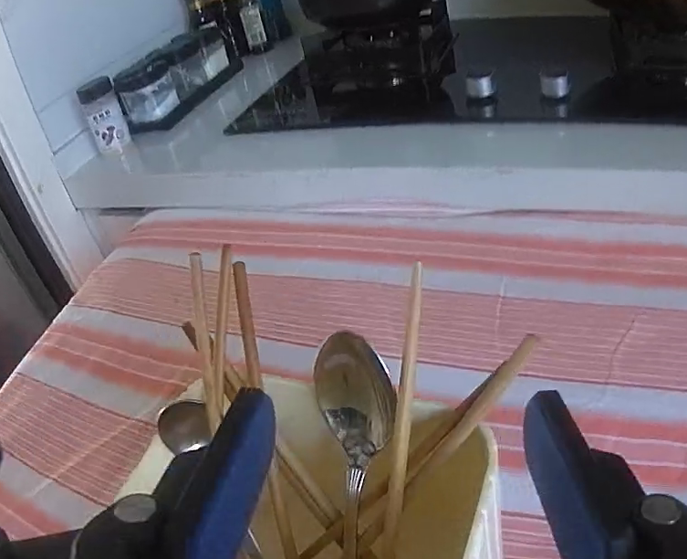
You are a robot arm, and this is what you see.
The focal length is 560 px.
What distance is the spot at pixel (72, 207) from the camera at?
76.7 centimeters.
Looking at this photo, what's the depth of the spot at pixel (505, 305)?
44.4 centimeters.
How far does the camera sit from the spot at pixel (676, 272)?
Maybe 41.7 centimeters.
